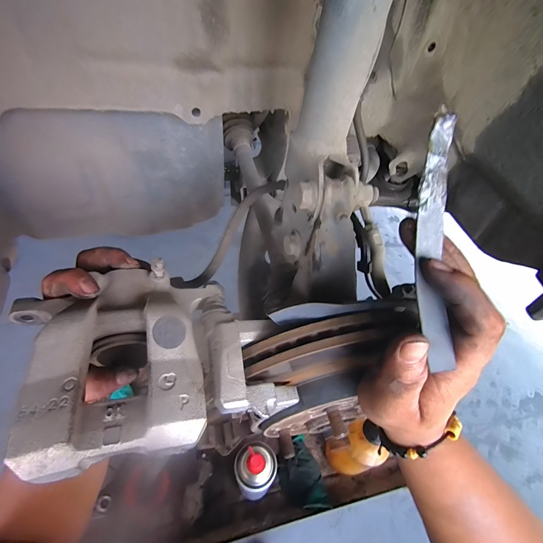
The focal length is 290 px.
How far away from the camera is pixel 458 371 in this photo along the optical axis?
0.164 meters

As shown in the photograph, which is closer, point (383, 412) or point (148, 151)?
point (383, 412)

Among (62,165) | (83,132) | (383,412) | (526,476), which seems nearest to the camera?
(383,412)

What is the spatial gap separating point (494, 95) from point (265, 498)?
752mm

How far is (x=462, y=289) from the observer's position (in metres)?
0.151

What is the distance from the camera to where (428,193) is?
16.3 cm

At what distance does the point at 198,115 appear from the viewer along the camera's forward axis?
313 mm

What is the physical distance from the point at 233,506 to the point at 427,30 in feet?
2.596

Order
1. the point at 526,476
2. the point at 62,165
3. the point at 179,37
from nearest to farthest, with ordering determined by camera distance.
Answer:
1. the point at 179,37
2. the point at 62,165
3. the point at 526,476

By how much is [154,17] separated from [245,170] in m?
0.234

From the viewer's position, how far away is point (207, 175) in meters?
0.432

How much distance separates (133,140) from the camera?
341 millimetres

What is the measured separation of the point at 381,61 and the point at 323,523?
1505 mm

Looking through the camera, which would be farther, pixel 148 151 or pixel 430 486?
pixel 148 151

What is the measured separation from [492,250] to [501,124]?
211 mm

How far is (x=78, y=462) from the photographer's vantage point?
0.163 meters

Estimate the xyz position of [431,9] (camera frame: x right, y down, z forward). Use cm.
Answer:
(16.5, -26.9, 30.2)

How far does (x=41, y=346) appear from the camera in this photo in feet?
0.606

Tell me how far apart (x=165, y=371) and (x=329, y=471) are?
579 mm

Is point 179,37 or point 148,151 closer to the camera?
point 179,37

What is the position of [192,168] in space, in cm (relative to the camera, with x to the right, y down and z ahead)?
(-10.8, -14.2, 40.5)

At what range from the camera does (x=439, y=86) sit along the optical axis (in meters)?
0.375

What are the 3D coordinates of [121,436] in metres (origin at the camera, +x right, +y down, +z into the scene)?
(-0.086, 0.095, 0.168)
